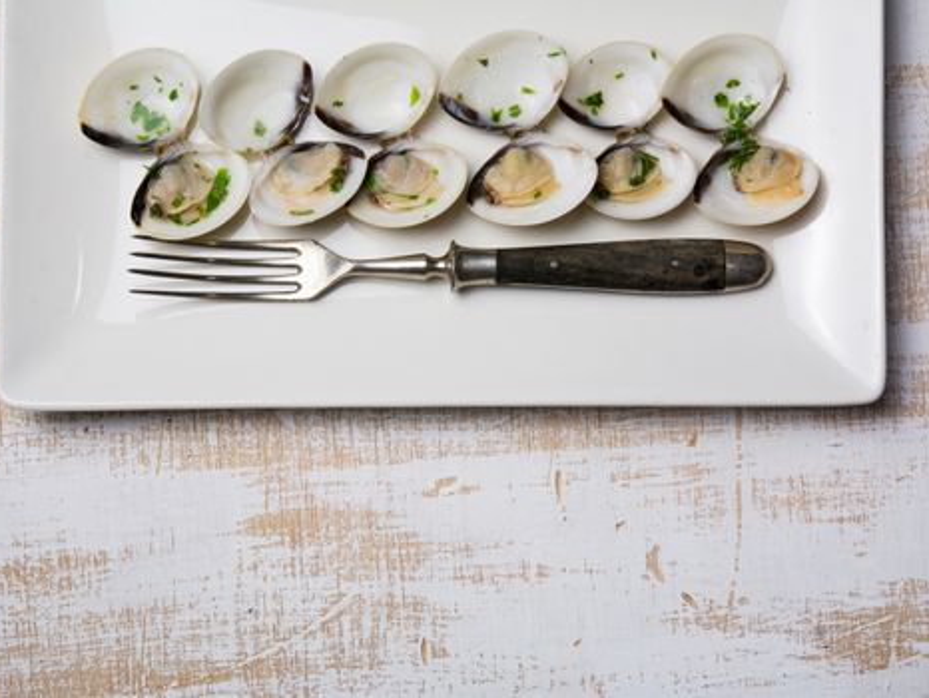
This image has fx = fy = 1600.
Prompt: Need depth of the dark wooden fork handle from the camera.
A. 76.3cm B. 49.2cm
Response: B.

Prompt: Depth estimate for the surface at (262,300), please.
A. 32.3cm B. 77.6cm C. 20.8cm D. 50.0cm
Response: D.

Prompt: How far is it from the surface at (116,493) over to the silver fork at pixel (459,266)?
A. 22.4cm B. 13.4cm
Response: B.

